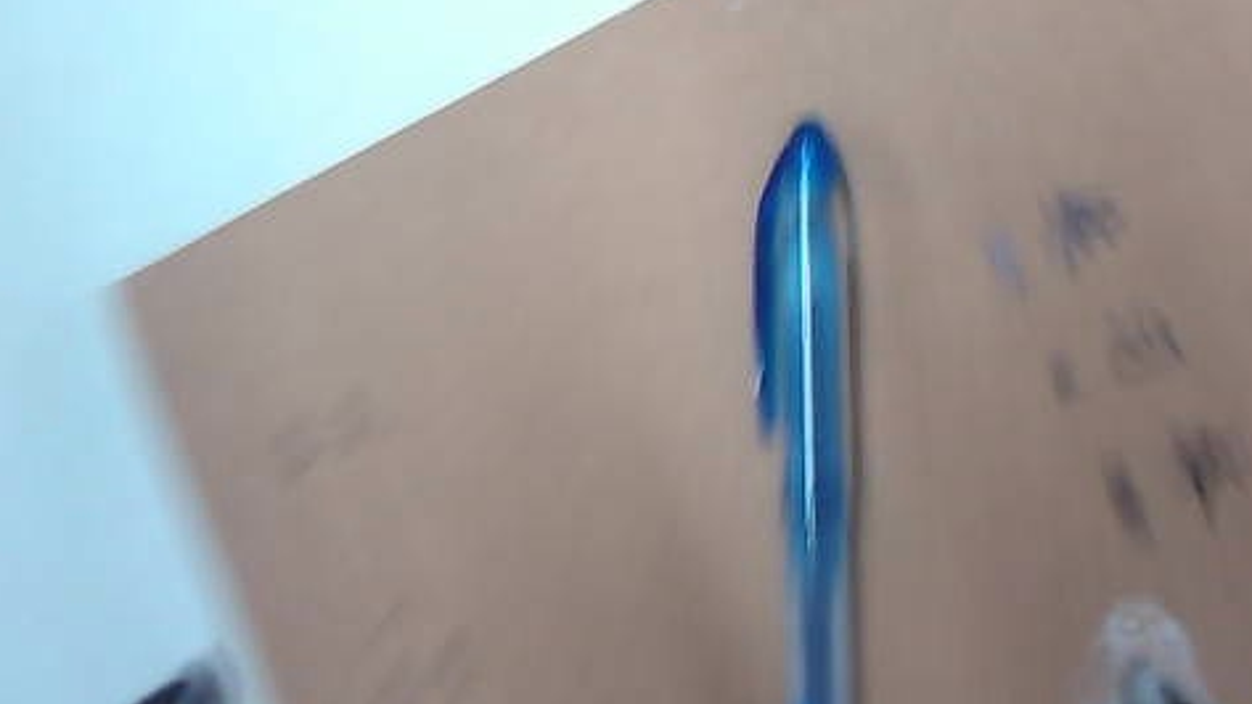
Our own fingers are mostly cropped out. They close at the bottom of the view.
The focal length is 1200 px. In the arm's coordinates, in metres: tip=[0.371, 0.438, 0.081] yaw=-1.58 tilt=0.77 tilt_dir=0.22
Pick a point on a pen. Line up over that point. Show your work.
Pen: pixel (805, 459)
Spot straight below the gripper: (850, 572)
Error right in the picture ~ -0.007 m
Error up in the picture ~ 0.018 m
Picture right, in the arm's axes = (cos(yaw), sin(yaw)) = (cos(-1.58), sin(-1.58)) = (-0.009, -1.000)
Picture up, in the arm's axes = (-sin(yaw), cos(yaw)) = (1.000, -0.009)
Move = error right * picture right + error up * picture up = -0.007 * (-0.009, -1.000) + 0.018 * (1.000, -0.009) = (0.018, 0.007) m
Target = tip + move = (0.371, 0.438) + (0.018, 0.007) = (0.389, 0.445) m
Distance to move = sqrt(0.018**2 + 0.007**2) = 0.019 m
Lined up before the move (within 0.02 m)? 0.019 < 0.02, so yes
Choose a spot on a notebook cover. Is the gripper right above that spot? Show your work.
Notebook cover: pixel (504, 382)
Spot straight below the gripper: (850, 572)
Error right in the picture ~ -0.065 m
Error up in the picture ~ 0.030 m
Picture right, in the arm's axes = (cos(yaw), sin(yaw)) = (cos(-1.58), sin(-1.58)) = (-0.009, -1.000)
Picture up, in the arm's axes = (-sin(yaw), cos(yaw)) = (1.000, -0.009)
Move = error right * picture right + error up * picture up = -0.065 * (-0.009, -1.000) + 0.030 * (1.000, -0.009) = (0.031, 0.065) m
Target = tip + move = (0.371, 0.438) + (0.031, 0.065) = (0.402, 0.503) m
Distance to move = sqrt(0.031**2 + 0.065**2) = 0.072 m
Lined up (within 0.02 m)? 0.072 >= 0.02, so no
